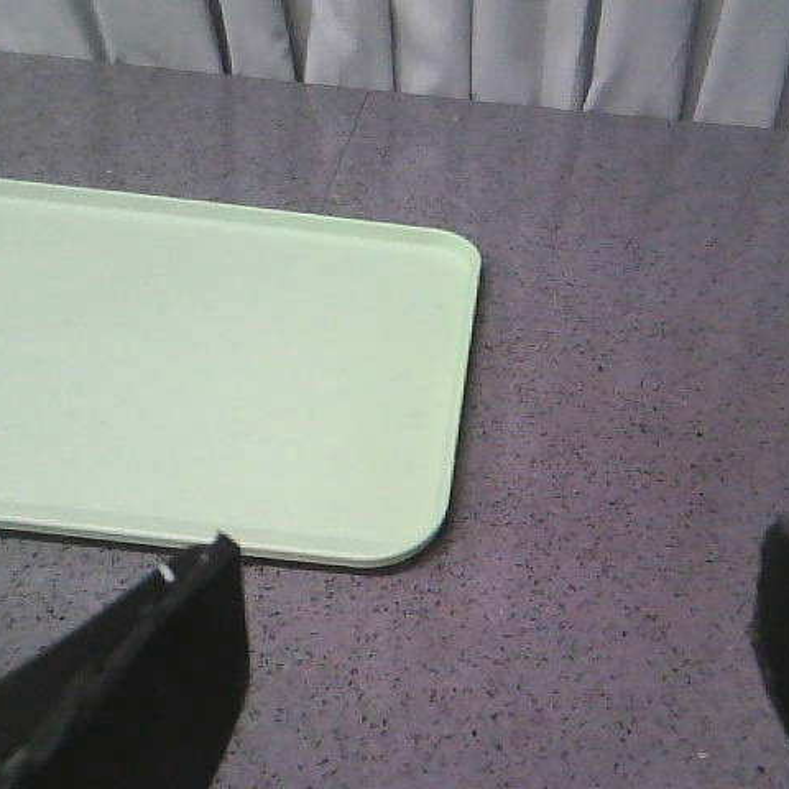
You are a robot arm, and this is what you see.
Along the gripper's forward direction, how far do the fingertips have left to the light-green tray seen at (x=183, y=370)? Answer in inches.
11.6
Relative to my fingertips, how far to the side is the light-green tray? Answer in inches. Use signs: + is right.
-6.2
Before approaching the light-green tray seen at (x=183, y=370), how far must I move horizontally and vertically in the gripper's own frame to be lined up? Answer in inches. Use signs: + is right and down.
-6.2, 2.9
